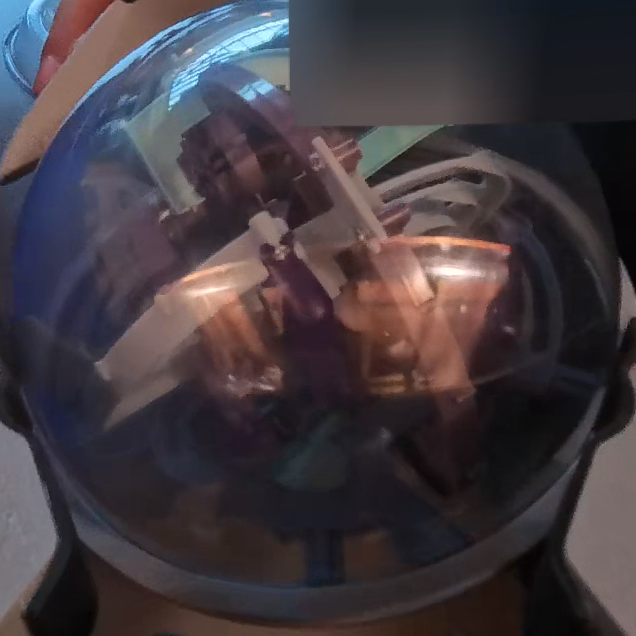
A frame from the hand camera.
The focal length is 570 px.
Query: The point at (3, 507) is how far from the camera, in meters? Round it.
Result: 0.07 meters
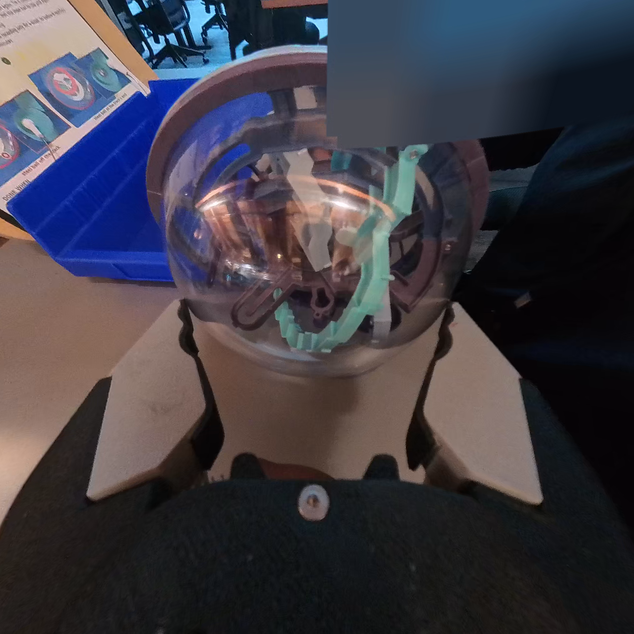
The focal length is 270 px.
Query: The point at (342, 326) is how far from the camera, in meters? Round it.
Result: 0.10 meters
